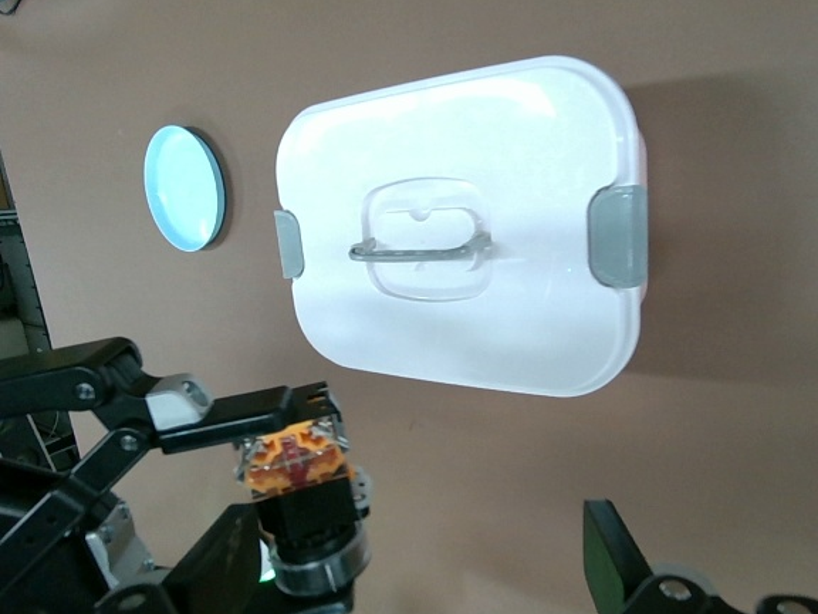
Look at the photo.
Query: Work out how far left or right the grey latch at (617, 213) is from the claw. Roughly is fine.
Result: The left-right offset of the grey latch at (617, 213) with respect to the end effector is 0.11 meters to the right.
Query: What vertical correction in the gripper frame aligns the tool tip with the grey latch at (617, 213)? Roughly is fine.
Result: The up/down move of the end effector in its own frame that lines it up with the grey latch at (617, 213) is 0.10 meters up.
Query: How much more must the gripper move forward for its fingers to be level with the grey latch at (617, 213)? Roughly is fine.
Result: In the gripper's forward direction, the gap from the tips to the grey latch at (617, 213) measures 0.20 meters.
